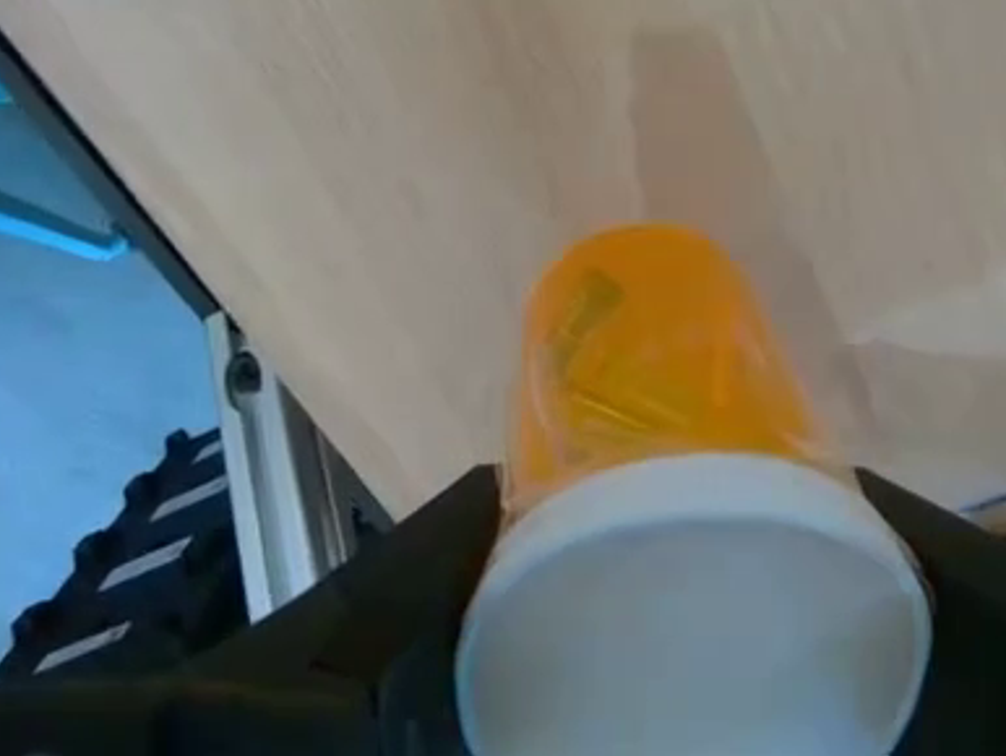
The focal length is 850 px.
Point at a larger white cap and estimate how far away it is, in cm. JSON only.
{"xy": [694, 642], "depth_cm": 7.4}
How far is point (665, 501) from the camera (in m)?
0.07
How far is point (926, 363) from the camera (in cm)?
15.8
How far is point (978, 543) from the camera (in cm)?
8.0
